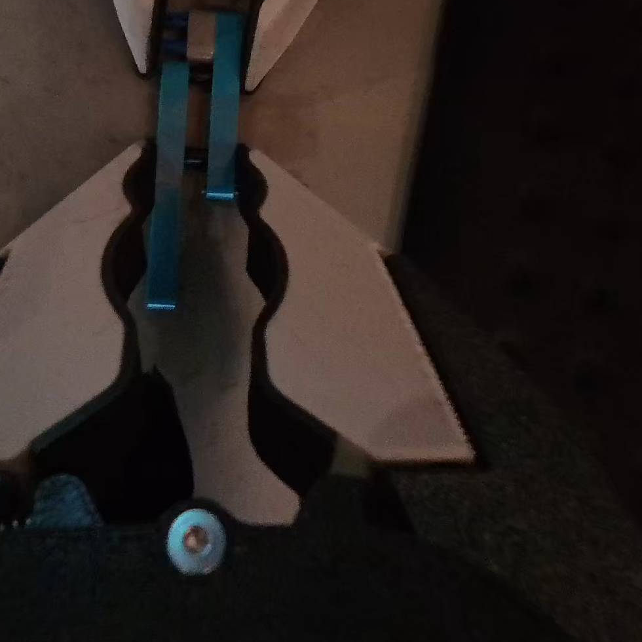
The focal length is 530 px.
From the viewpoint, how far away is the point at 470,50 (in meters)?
0.159

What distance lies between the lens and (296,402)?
74 millimetres

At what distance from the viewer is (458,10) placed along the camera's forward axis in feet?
0.530

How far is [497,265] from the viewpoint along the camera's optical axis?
0.528 ft

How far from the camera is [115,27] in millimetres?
132

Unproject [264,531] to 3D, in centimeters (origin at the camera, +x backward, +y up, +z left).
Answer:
(-5.9, -2.0, 0.6)

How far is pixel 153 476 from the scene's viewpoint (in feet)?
0.501

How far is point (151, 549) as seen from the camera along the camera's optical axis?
5.5 cm

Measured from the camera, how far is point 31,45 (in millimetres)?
125

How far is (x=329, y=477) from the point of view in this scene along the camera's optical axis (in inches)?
2.66

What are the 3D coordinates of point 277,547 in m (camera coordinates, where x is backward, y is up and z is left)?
(-0.058, -0.021, 0.005)

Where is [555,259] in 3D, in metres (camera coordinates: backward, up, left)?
(-0.166, 0.020, -0.064)
